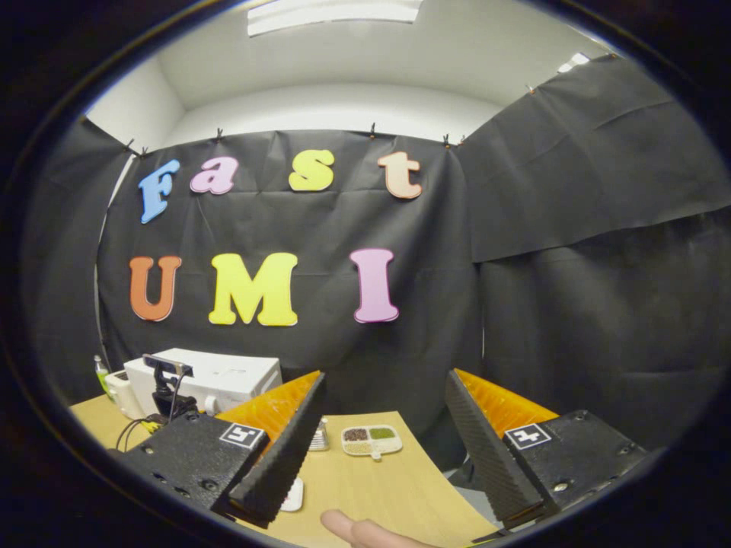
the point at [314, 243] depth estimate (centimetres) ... 94
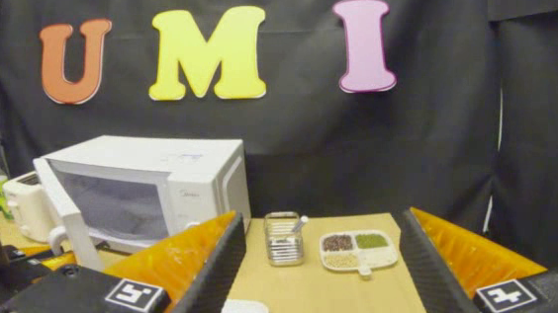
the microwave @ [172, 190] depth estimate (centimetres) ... 54
